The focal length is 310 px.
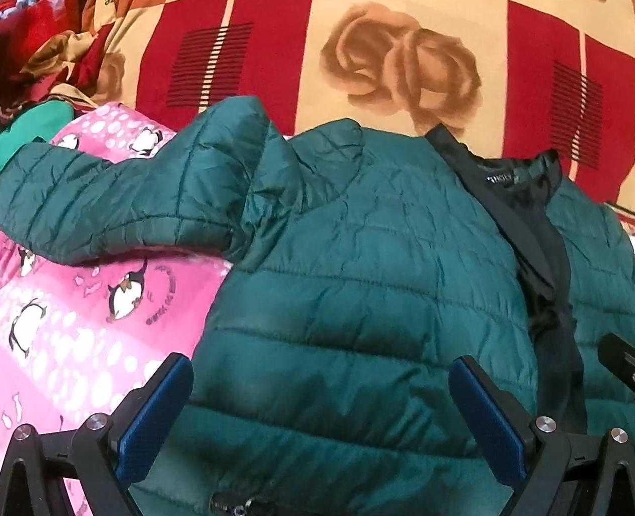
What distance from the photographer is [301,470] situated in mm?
115

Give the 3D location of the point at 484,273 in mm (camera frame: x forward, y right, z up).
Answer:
(202, 121, -10)

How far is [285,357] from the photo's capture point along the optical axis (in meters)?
0.152

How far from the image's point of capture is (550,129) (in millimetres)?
296

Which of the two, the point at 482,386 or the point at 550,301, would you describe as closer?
the point at 482,386

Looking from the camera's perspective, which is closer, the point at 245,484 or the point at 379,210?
the point at 245,484

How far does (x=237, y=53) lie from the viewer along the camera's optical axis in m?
0.349

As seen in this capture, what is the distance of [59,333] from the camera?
0.560 feet

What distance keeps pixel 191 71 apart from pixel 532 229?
1.541ft

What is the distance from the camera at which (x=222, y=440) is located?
0.395 ft

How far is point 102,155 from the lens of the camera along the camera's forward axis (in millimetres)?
316

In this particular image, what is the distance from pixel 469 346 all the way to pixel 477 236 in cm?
10.8

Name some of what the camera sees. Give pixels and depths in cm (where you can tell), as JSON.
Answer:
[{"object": "pink penguin blanket", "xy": [40, 328]}, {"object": "dark green quilted jacket", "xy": [365, 288], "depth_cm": 18.2}]

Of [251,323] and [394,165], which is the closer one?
[251,323]

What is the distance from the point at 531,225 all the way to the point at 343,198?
0.186 metres

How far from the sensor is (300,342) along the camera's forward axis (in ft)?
0.518

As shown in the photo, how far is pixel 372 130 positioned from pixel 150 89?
34.2 centimetres

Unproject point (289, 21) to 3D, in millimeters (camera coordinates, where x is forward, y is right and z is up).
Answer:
(324, -37, 318)
